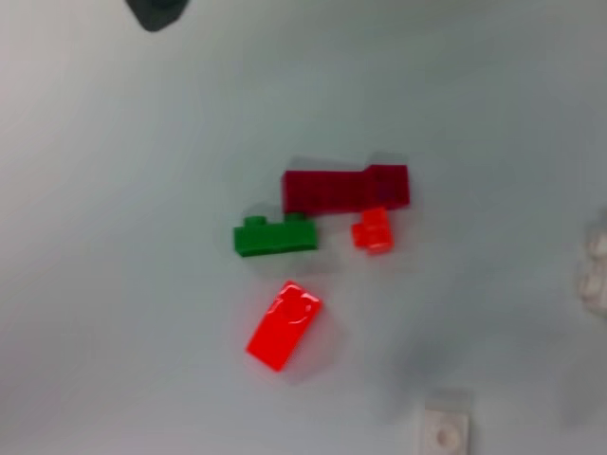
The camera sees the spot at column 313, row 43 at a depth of 24 cm.
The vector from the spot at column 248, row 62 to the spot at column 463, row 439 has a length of 17 cm.
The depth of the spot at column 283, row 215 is 23 cm.
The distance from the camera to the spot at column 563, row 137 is 23 cm.
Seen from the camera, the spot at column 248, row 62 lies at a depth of 24 cm.
